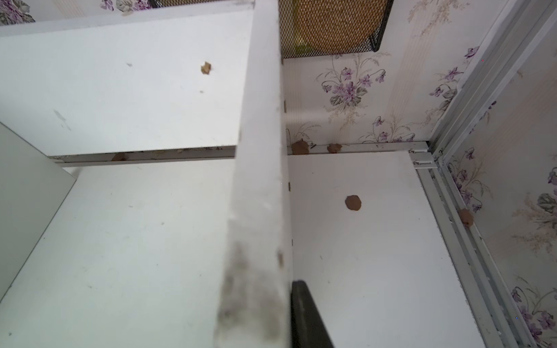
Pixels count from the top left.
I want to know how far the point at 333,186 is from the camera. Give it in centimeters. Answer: Somewhere near 46.6 centimeters.
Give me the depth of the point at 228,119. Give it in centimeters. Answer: It's roughly 13.9 centimeters from the lens.
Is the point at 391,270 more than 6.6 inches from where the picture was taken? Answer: yes
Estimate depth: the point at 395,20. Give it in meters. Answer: It's 0.347 meters away.
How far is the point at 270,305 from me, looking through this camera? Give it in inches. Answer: Maybe 1.9 inches.
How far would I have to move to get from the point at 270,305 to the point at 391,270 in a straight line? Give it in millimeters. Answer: Estimated: 396 millimeters.
